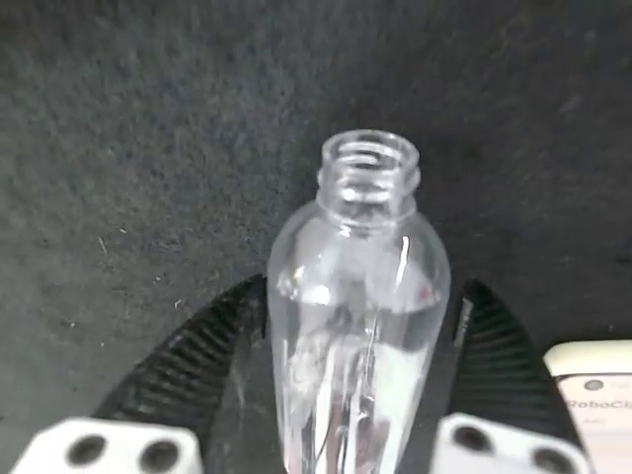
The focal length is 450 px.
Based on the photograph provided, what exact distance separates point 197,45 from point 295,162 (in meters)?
0.04

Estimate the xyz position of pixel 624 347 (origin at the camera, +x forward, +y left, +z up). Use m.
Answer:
(0.132, -0.093, -0.034)

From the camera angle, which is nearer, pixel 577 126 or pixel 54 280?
pixel 577 126

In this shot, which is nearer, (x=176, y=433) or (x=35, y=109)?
(x=176, y=433)

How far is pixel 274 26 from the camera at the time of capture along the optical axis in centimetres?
9.7

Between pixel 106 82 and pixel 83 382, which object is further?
pixel 83 382

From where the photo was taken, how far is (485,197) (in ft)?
0.37

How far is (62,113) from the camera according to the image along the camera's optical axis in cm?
11.8

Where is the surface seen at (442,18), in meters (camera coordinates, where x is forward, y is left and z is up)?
(0.091, -0.027, 0.043)

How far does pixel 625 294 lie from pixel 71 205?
0.532ft

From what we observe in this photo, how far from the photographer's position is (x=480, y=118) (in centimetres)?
10.2

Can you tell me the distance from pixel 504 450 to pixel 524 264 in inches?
2.54

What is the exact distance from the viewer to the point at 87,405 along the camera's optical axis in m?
0.21

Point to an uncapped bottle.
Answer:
(359, 246)

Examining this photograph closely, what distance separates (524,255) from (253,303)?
2.95 inches

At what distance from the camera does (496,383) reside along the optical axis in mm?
90

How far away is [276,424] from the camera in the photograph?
7.43 inches

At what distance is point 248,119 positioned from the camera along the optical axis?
0.363 ft
